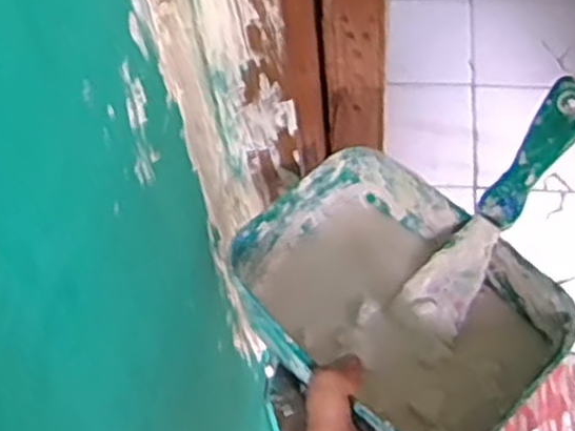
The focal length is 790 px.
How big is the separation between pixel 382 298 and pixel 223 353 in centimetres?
14.5

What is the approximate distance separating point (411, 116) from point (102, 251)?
172.7 centimetres

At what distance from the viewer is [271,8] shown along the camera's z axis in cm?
43.2

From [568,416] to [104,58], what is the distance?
4.667 ft

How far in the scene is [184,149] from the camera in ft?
1.511

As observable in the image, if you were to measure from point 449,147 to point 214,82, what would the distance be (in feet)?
5.000

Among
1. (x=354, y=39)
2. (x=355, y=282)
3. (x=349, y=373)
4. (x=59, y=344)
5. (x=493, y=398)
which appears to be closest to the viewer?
(x=59, y=344)

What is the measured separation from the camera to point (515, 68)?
6.437ft

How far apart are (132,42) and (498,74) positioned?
68.74 inches

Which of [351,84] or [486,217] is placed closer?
[486,217]

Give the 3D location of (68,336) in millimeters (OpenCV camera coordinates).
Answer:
(-84, 47, 305)

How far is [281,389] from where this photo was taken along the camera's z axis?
0.512 m

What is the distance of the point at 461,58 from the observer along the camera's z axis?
2.008 meters

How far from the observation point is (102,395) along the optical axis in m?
0.347

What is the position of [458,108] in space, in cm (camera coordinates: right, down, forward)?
(43.4, -27.1, 199.4)

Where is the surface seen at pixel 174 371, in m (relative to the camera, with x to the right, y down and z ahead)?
(-0.066, 0.091, 0.464)

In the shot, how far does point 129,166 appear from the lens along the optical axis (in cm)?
36.8

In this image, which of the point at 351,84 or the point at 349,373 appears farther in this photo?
the point at 351,84

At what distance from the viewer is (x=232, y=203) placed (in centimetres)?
60.4

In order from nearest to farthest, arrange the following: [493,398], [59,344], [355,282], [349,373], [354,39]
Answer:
1. [59,344]
2. [349,373]
3. [493,398]
4. [355,282]
5. [354,39]

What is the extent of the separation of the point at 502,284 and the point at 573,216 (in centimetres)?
136.9

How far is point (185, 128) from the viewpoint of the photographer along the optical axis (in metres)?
0.461

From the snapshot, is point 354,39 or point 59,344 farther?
point 354,39
